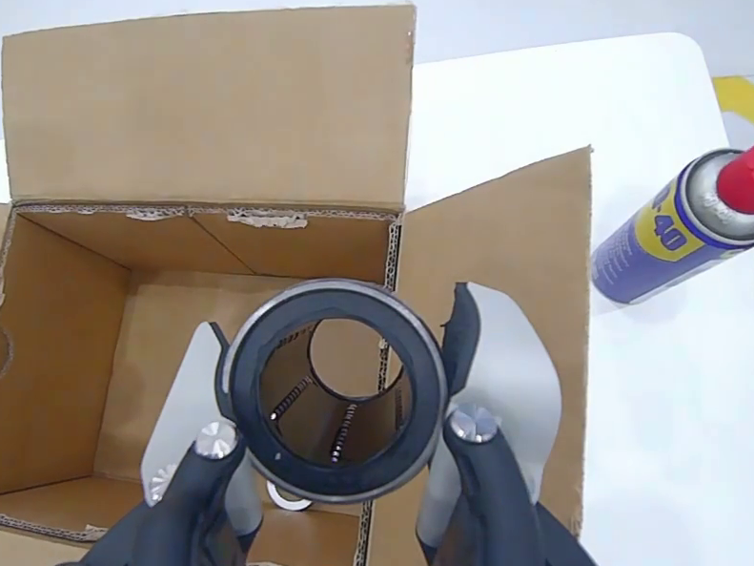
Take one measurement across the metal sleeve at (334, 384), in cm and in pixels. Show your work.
Actual span: about 4.7 cm
Edge pixels: (279, 295), (398, 488)
Span in pixels = sqrt((398 - 279)^2 + (488 - 295)^2) = 227 px
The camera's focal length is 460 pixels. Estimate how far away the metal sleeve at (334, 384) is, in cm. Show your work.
Depth = focal length * actual span / span in pixels = 460 * 4.7 / 227 = 9.5 cm
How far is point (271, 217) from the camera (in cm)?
31.0
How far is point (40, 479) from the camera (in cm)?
38.1
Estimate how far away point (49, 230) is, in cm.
36.8
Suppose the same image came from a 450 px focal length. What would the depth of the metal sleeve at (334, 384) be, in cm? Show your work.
Depth = focal length * actual span / span in pixels = 450 * 4.7 / 227 = 9.3 cm
